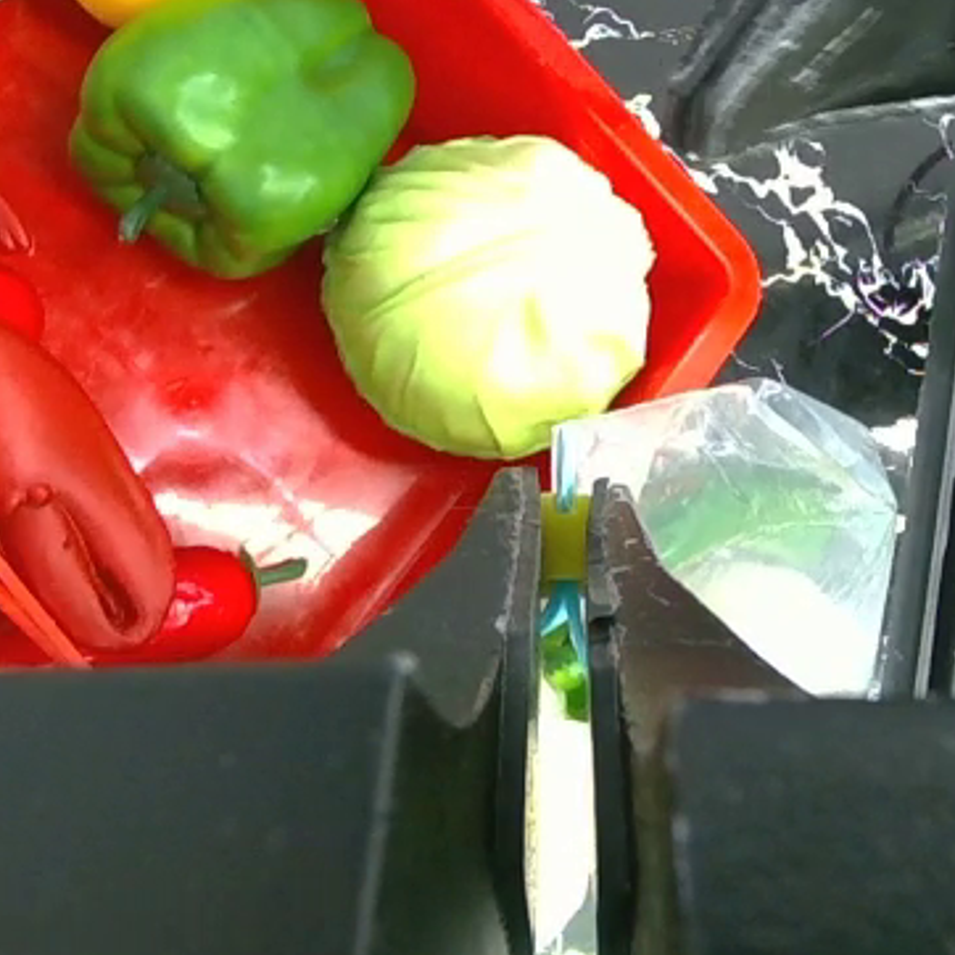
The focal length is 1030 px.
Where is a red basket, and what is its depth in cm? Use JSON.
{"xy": [217, 381], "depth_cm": 32.0}
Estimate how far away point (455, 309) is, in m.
0.28
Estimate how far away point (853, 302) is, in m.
0.47
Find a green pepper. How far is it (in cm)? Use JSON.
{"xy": [246, 109], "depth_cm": 26.7}
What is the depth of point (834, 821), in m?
0.03
